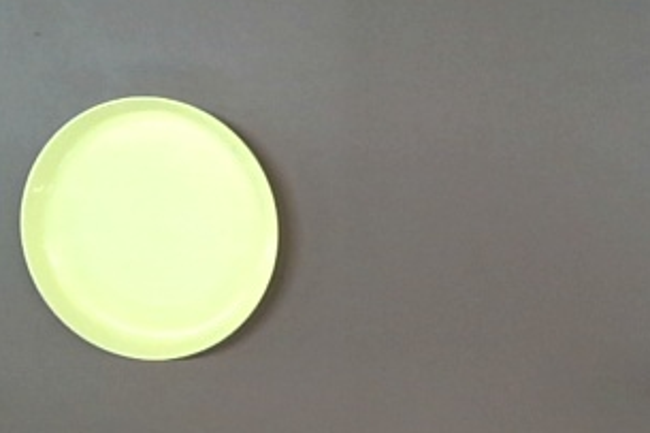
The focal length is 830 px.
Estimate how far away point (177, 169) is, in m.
0.59
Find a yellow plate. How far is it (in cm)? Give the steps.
Location: (148, 220)
Edges: (148, 99), (148, 359)
Size in pixels = 359 - 99 = 260 px
True size ≈ 18.5 cm
Depth = focal length × true size / size in pixels = 830 × 18.5 / 260 = 59.1 cm
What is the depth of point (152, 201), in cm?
59.1
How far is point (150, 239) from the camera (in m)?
0.60
